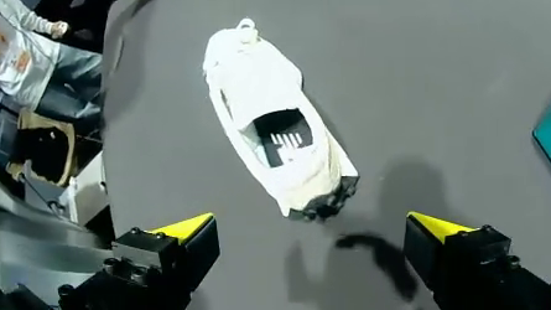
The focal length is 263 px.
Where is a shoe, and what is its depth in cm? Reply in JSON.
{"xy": [277, 138], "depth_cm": 28.3}
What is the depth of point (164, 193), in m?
0.336
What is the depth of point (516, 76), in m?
0.278
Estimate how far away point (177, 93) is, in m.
0.404
